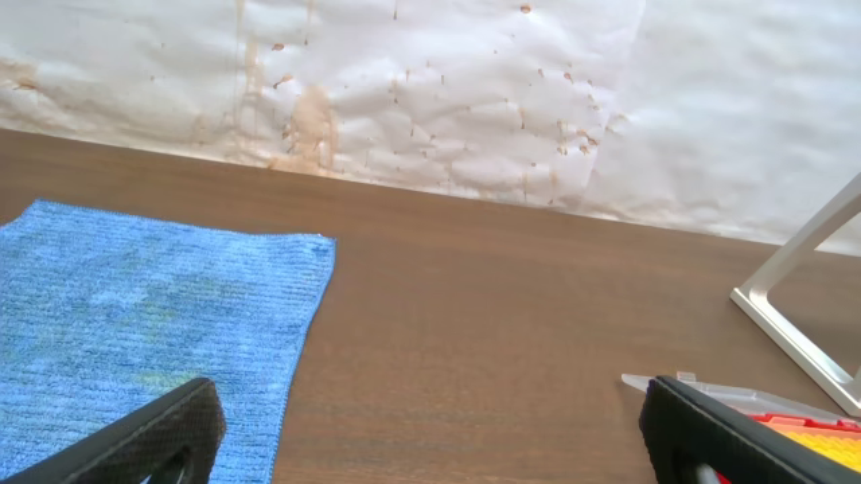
Q1. Where does the blue cloth at pixel 135,335 sit laterally compared with the fingertips?
Options: 8.5 in right | 8.5 in left
A1. 8.5 in left

Q2. How far ahead of the fingertips, along the gripper's axis, is the blue cloth at pixel 135,335?
Options: 6.4 in | 3.1 in
A2. 6.4 in

